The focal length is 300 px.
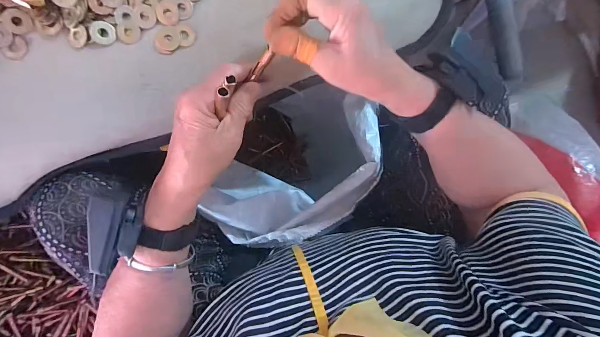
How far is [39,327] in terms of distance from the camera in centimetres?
62.8

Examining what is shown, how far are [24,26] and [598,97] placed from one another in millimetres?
1262

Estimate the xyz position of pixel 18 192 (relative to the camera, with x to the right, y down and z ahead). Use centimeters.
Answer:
(-28.0, 2.4, 29.8)

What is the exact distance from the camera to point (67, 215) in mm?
299

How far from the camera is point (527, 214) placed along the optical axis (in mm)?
288

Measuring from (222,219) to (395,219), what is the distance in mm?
232

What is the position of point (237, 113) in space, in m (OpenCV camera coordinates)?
(-0.056, -0.049, 0.266)

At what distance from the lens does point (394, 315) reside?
0.794 feet

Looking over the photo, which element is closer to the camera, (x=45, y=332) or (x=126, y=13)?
(x=126, y=13)

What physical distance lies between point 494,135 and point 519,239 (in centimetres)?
10.3

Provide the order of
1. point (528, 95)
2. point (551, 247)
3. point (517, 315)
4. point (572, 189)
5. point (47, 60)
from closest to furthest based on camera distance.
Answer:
point (517, 315), point (551, 247), point (47, 60), point (572, 189), point (528, 95)

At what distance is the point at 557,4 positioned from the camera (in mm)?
802

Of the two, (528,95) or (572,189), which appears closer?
(572,189)

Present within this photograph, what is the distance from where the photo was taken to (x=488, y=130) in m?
0.298

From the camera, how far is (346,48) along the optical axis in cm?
23.4

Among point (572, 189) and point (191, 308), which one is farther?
point (572, 189)

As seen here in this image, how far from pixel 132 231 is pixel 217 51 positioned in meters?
0.190

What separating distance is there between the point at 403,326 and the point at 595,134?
3.599 ft

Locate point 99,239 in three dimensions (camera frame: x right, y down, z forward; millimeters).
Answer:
(-171, 60, 255)

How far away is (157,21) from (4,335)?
75.6 cm

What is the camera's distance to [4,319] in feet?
2.036

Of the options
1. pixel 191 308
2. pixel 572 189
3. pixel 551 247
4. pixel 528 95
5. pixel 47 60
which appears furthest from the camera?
pixel 528 95

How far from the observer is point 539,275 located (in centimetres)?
25.2
